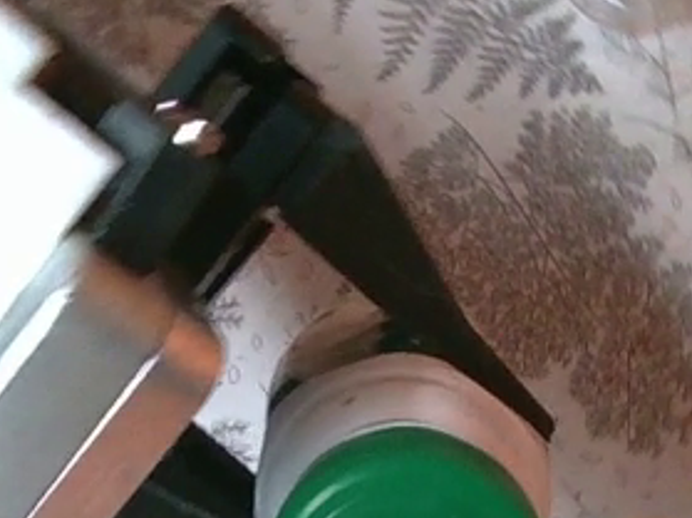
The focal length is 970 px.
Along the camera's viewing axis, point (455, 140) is 395 mm out.
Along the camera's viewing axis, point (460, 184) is 387 mm out.
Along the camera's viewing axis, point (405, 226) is 174 mm out.
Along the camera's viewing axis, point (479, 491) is 124 mm out.
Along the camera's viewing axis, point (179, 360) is 114 mm out.
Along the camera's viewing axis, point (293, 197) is 169 mm out.
